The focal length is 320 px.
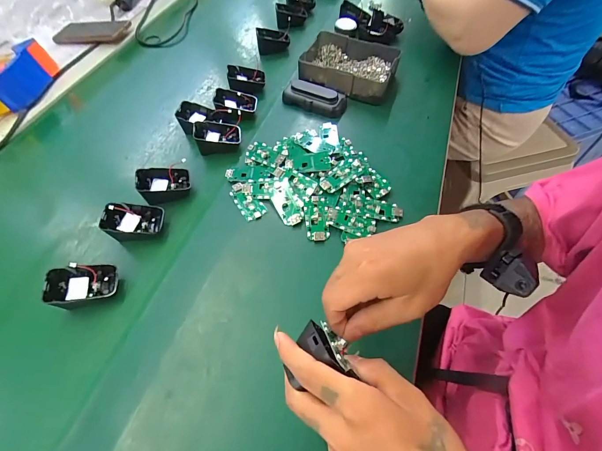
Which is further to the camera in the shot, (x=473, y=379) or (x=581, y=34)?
(x=581, y=34)

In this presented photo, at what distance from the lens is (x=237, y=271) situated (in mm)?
384

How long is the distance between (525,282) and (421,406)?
0.16 m

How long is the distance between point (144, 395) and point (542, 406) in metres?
0.40

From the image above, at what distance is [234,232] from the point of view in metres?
0.41

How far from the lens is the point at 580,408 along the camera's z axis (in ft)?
0.91

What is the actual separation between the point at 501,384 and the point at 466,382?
0.04 metres

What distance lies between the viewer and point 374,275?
0.23 m

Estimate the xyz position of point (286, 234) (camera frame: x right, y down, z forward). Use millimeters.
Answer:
(-19, 11, 414)

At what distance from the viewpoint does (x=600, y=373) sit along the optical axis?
25.5cm

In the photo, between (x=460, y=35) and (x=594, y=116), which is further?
(x=594, y=116)

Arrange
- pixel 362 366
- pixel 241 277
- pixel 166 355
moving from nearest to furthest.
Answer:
1. pixel 362 366
2. pixel 166 355
3. pixel 241 277

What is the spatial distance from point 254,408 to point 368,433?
16.1 centimetres

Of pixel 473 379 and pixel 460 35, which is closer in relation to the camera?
pixel 473 379

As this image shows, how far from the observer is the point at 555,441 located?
1.003ft

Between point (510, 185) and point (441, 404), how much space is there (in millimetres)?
673

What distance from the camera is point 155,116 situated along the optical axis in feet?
1.85

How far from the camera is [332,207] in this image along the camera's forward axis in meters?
0.43

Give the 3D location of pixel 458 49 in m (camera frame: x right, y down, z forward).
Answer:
(0.298, -0.334, 0.604)

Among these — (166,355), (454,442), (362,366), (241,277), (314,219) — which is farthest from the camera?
(314,219)

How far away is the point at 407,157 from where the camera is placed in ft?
1.60

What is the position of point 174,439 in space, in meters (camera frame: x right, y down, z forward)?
(-0.116, 0.196, 0.294)

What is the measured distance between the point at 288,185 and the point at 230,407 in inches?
10.63
